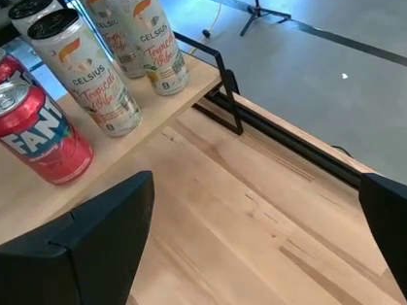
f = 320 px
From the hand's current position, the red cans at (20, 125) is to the left.
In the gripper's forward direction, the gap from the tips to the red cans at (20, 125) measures 19 cm.
